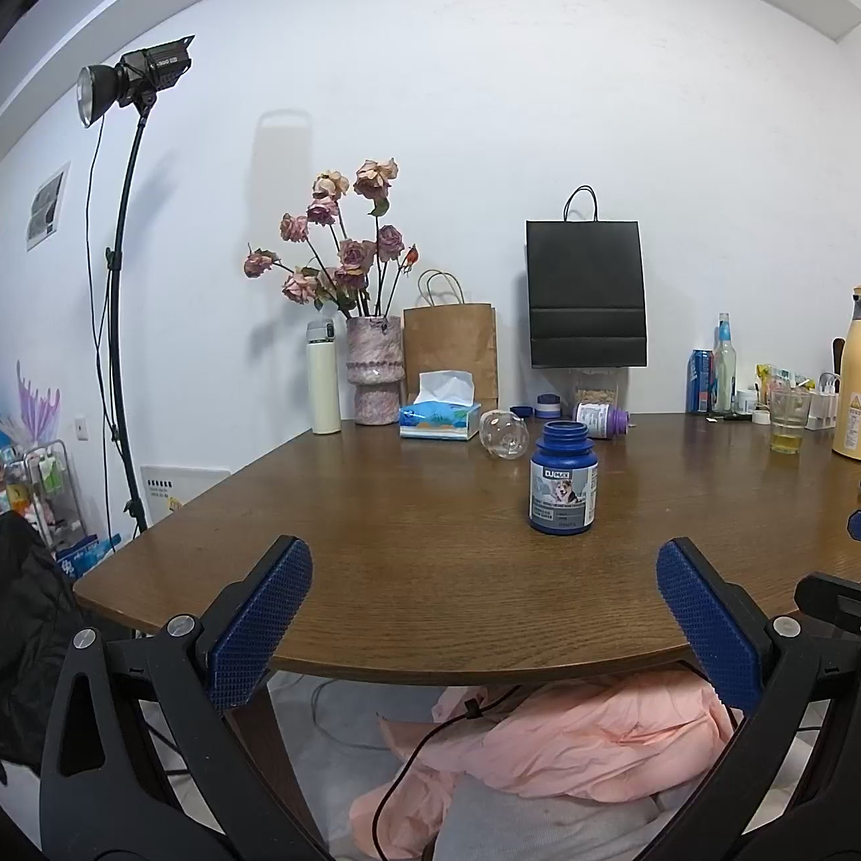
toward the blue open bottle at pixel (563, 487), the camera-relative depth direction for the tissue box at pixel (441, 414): closer
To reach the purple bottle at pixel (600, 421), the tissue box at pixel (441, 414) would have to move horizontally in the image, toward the right.
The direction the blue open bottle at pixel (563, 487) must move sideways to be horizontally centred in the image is left.
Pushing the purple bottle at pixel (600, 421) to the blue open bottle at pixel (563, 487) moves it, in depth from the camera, closer
